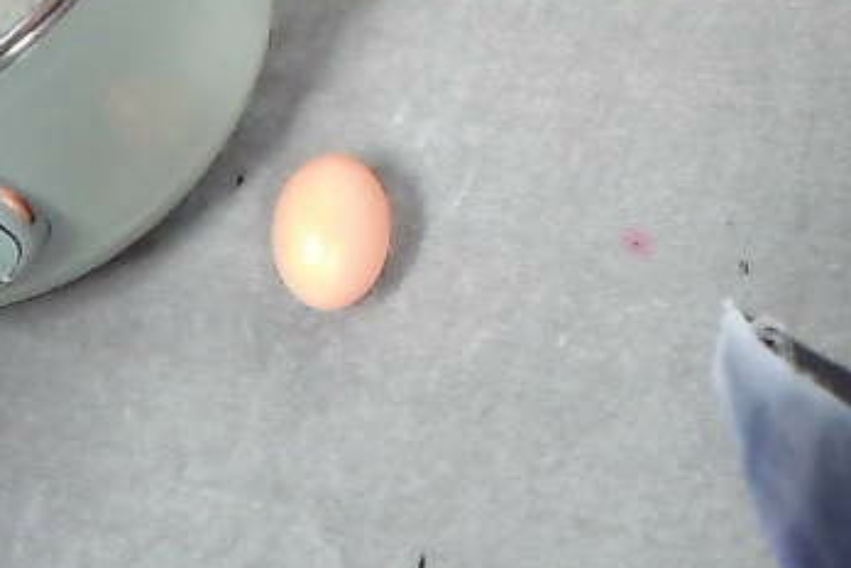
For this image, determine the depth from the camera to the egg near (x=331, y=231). 384 millimeters.
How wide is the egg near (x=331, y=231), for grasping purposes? 42 millimeters.
